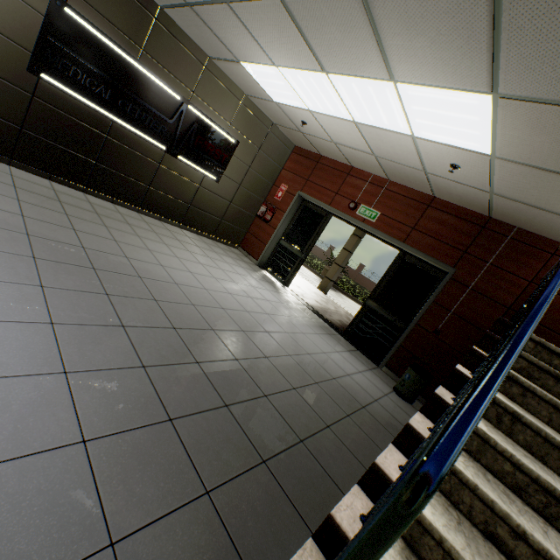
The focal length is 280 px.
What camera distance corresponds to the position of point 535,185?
3.24 metres

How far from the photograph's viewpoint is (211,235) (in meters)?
7.42

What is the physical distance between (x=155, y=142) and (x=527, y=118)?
554cm

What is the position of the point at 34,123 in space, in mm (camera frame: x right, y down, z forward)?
(-3732, -2375, 4258)

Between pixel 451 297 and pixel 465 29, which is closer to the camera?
pixel 465 29

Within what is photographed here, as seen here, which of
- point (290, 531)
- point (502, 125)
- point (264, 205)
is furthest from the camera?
point (264, 205)

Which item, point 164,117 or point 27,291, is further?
point 164,117

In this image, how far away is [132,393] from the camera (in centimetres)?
186

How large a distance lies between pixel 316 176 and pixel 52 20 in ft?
17.2

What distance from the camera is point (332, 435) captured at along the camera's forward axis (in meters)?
2.66

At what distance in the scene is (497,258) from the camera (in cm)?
462

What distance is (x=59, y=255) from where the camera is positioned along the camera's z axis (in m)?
2.86

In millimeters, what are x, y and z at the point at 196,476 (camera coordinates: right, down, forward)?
(-478, 1123, 1601)

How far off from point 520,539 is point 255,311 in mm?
3621

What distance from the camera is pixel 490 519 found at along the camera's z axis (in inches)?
53.3

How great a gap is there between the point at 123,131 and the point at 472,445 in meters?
6.34

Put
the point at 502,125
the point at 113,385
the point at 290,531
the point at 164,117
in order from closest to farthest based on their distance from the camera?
the point at 290,531
the point at 113,385
the point at 502,125
the point at 164,117

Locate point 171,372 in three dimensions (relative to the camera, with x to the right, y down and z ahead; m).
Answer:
(-0.86, 0.74, 2.24)

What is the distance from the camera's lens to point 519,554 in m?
1.28

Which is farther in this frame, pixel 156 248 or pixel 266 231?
pixel 266 231

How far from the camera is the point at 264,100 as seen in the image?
18.7ft

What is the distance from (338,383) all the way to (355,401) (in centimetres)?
30

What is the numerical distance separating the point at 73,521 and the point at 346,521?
1146 mm
